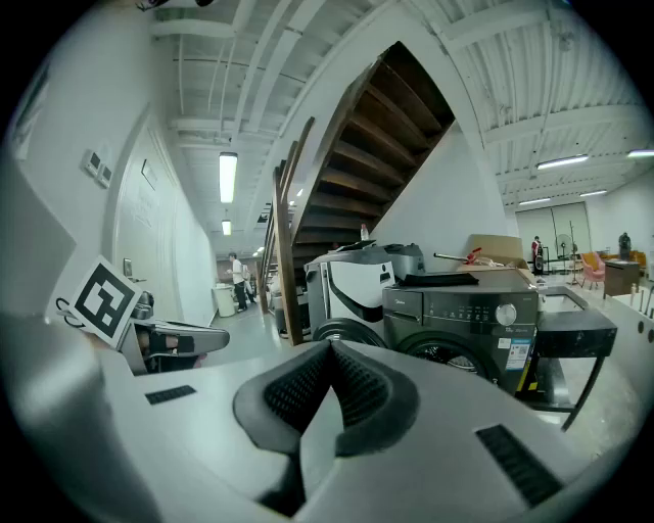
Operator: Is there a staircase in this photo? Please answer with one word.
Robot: Yes
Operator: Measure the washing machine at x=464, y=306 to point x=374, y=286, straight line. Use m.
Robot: 0.64 metres
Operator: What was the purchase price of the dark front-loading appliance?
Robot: The photo cannot show that.
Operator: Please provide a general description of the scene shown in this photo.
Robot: The photo shows a wide-angle view of a spacious white indoor area with exposed ceiling beams and hanging lights. Front-loading laundry appliances stand in front of a dark wooden staircase, and a person is visible in the background on the left. Part of a gripper with dark, textured fingers occupies the foreground, and a black-and-white square marker appears on the left.
